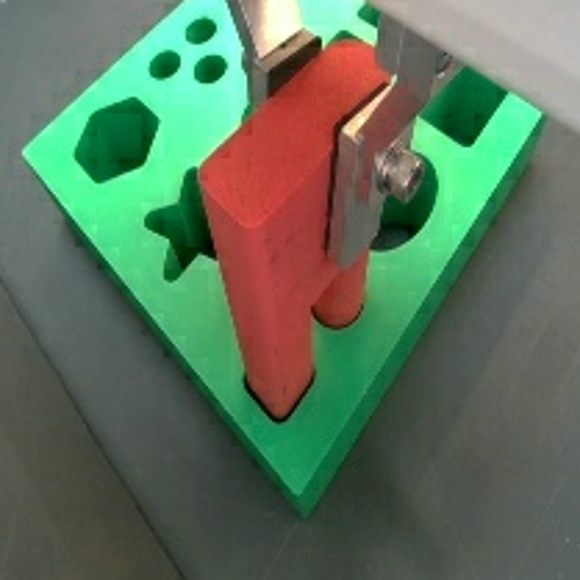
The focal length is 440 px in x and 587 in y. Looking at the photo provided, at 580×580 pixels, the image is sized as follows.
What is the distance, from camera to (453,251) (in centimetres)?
21.3

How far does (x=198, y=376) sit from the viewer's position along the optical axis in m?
0.199

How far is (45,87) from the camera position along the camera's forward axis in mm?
364

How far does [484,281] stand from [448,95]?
0.300 ft

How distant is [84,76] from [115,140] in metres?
0.108

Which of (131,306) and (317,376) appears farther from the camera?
(131,306)

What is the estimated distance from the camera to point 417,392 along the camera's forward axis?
0.238m

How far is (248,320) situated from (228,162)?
0.043 m

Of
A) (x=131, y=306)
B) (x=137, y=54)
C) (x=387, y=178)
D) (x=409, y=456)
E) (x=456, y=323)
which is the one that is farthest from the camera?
(x=137, y=54)

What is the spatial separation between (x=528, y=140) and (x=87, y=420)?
278mm

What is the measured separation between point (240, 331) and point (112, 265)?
100 mm

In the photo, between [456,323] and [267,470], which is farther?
[456,323]

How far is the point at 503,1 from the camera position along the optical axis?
0.062 m

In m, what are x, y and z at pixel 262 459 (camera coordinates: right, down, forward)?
(-0.012, 0.057, 0.194)

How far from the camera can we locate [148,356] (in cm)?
25.9

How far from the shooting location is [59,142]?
26.7 centimetres

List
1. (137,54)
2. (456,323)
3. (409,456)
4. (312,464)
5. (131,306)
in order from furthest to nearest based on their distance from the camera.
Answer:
1. (137,54)
2. (131,306)
3. (456,323)
4. (409,456)
5. (312,464)

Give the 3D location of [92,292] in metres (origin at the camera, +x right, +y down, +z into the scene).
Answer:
(-0.127, 0.001, 0.280)

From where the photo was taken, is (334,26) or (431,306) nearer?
(431,306)

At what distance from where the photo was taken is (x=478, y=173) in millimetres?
229

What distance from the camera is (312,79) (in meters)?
0.132

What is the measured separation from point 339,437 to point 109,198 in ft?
0.529

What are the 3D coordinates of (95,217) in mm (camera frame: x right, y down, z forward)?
(-108, -30, 240)
